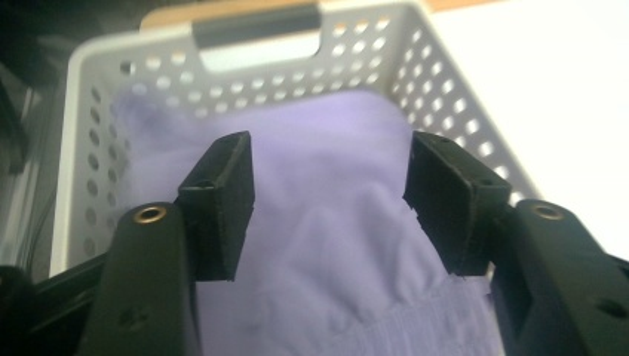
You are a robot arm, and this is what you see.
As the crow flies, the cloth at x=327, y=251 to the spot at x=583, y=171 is 21.3 centimetres.
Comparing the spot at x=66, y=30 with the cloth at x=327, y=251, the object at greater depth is the spot at x=66, y=30.
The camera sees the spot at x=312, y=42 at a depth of 21.9 centimetres.
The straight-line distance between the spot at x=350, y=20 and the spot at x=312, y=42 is 3.0 centimetres.
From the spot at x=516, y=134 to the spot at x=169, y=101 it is 26.6 centimetres.
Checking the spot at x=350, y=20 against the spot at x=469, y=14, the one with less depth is the spot at x=350, y=20.
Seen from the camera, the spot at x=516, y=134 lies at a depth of 25.9 centimetres.
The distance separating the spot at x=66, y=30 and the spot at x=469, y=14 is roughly 139.7 centimetres.
